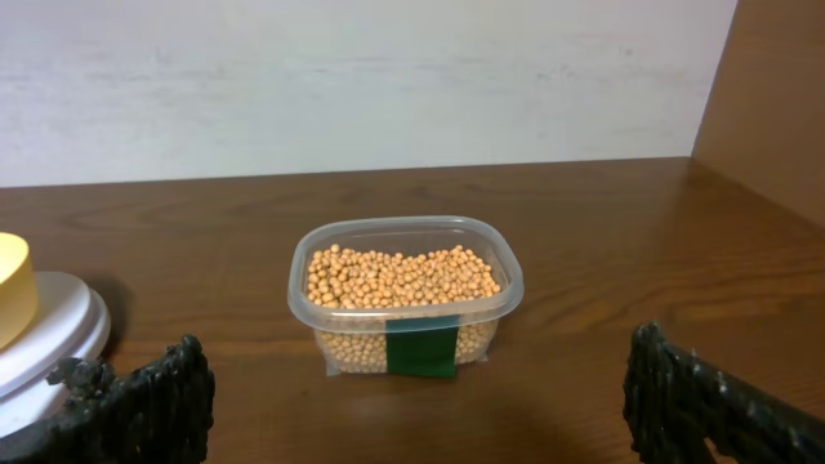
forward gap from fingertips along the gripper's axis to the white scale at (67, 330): 6.2 in.
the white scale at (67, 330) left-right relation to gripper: Left.
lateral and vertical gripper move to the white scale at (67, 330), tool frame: Left: 9.3 in; down: 4.4 in.
